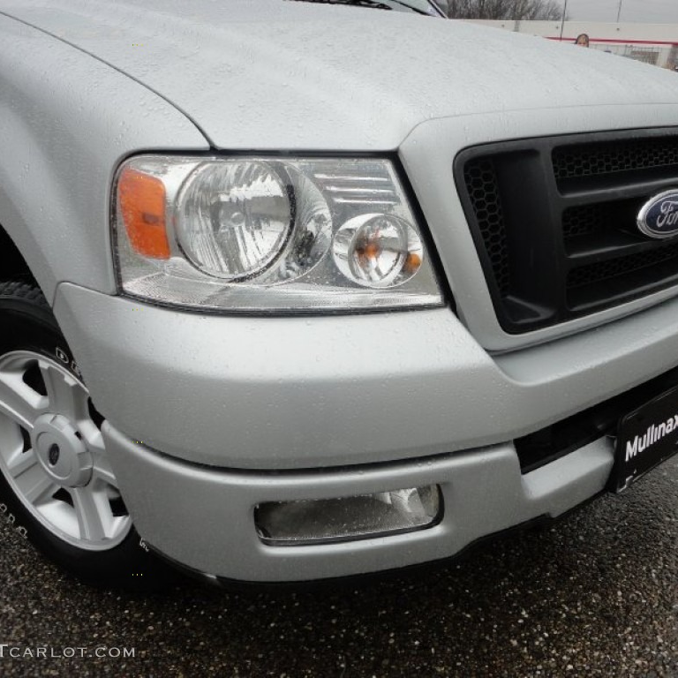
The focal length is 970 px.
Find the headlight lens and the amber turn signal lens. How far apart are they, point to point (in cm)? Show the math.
Headlight lens: at (268, 234), depth ~ 136.7 cm
Amber turn signal lens: at (144, 213), depth ~ 133.5 cm
Gap across the image ~ 16.9 cm
Depth gap = 136.7 - 133.5 = 3.2 cm
Total distance = sqrt(gap across the image**2 + depth gap**2) = sqrt(16.9**2 + 3.2**2) = 17.2 cm
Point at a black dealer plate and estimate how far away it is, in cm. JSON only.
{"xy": [654, 433], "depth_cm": 173.8}
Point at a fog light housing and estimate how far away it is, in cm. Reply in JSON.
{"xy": [348, 517], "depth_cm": 145.9}
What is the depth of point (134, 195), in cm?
133.4
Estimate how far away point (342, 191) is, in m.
1.381
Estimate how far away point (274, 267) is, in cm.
136.7
